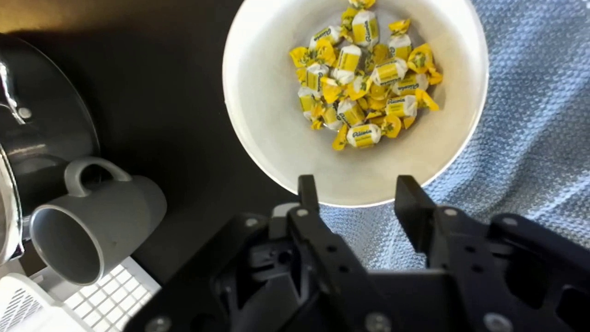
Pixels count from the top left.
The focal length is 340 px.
1. Based on this photo, what's the distance between pixel [514, 101] and the wrapped sweets at [364, 83]? Round it. Use a full sentence.
The Euclidean distance from pixel [514, 101] to the wrapped sweets at [364, 83] measures 11 centimetres.
2. distance camera the wrapped sweets at [364, 83]
Round it. Use a full sentence.
From the viewpoint of this photo, the wrapped sweets at [364, 83] is 25 centimetres away.
3. What's the distance from my viewpoint to pixel [69, 151]? Round it. Use a full sentence.
Pixel [69, 151] sits 36 centimetres from the camera.
4. Depth ordering question: pixel [502, 249] in front of pixel [420, 13] relative to the camera?
yes
5. How much more distant from the viewpoint is pixel [153, 185] than pixel [514, 101]? Round it. Use a full sentence.
Pixel [153, 185] is more remote from the camera than pixel [514, 101] by 15 centimetres.
